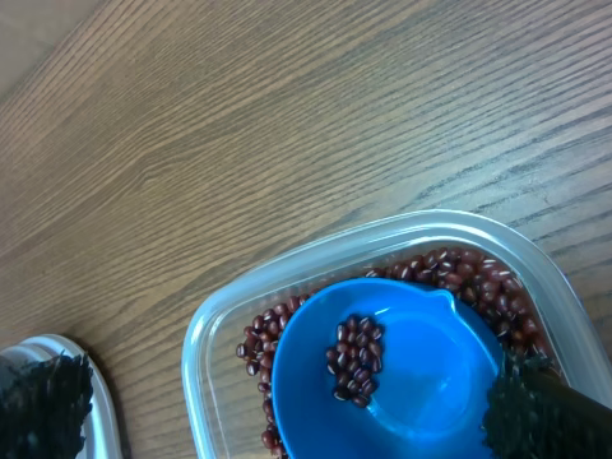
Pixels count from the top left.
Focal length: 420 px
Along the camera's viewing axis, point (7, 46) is 367 millimetres out.
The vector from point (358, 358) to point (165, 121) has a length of 221 millimetres.
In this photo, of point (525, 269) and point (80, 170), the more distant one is point (80, 170).
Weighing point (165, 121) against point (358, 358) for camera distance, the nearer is point (358, 358).
